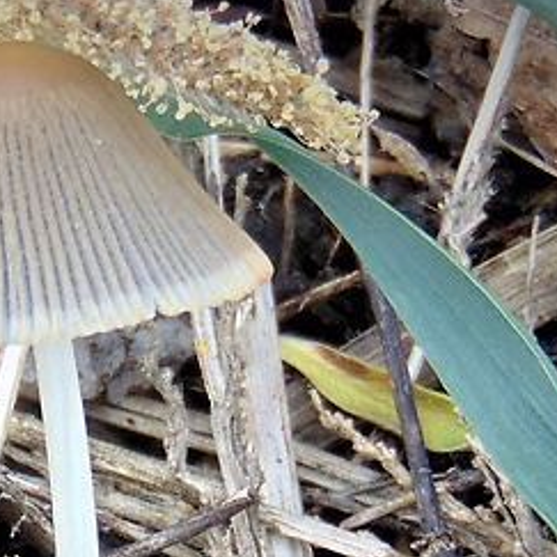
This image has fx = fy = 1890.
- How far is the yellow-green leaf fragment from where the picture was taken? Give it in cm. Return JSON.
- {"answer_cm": 13}
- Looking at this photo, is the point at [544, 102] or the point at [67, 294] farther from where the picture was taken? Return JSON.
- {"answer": "point at [544, 102]"}
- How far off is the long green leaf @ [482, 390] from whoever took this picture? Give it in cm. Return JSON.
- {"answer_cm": 12}
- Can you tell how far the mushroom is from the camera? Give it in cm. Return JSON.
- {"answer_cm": 11}
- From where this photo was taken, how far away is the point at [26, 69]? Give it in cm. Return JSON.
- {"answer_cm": 11}
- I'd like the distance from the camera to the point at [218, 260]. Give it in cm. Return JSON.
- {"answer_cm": 11}
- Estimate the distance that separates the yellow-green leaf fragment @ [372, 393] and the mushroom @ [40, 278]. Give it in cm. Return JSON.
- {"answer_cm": 4}
